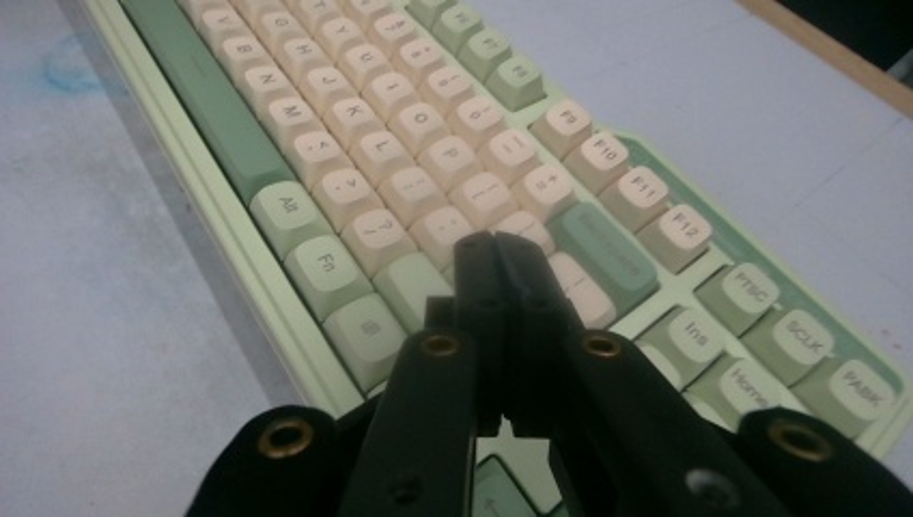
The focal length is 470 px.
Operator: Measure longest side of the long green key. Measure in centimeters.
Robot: 4 cm
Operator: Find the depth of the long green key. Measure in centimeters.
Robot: 14 cm
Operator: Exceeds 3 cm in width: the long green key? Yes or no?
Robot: no
